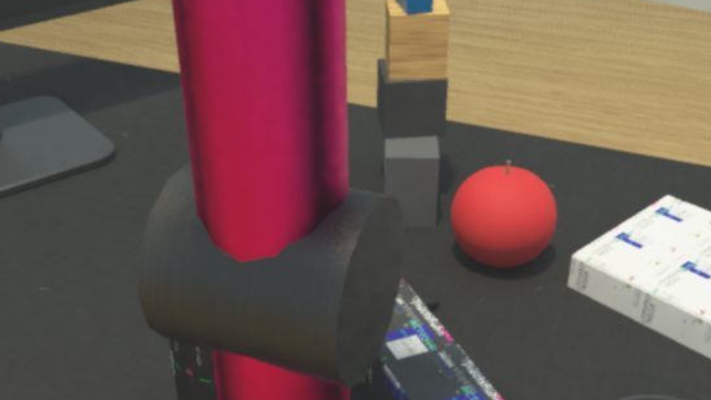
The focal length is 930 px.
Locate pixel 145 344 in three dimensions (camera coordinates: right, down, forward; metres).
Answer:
(-0.141, 0.097, 0.619)

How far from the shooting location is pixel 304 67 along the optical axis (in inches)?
12.45

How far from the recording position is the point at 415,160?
2.358ft

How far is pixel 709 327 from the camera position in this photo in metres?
0.601

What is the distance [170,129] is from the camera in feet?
2.973

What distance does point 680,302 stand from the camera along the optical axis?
0.616 meters

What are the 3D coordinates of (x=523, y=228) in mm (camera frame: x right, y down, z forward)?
(118, 20, 658)

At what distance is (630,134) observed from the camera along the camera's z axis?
8.935 ft

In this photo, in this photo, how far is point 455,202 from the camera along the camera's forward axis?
2.248 feet

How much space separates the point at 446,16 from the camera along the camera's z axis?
701 mm

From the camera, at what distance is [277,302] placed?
349mm

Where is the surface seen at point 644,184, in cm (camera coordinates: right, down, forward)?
(24.6, -1.3, 80.8)
